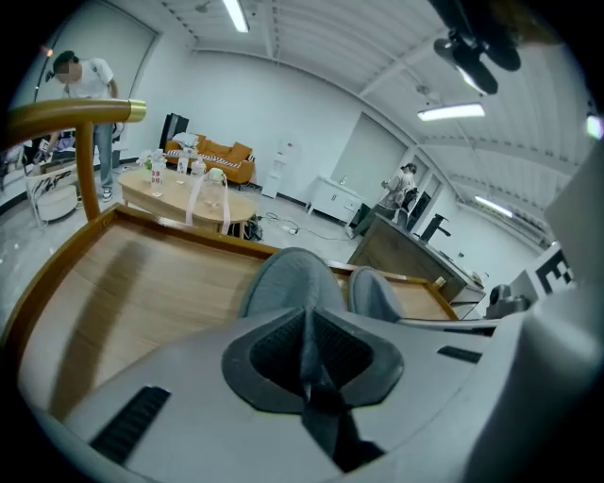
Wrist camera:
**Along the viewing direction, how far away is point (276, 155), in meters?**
2.381 m

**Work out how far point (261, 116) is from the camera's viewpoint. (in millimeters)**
2189 mm

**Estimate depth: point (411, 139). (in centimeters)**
252.7 cm

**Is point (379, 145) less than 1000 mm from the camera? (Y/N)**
N

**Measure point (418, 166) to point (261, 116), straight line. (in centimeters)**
396.7 cm

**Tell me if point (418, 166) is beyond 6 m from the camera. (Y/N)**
N

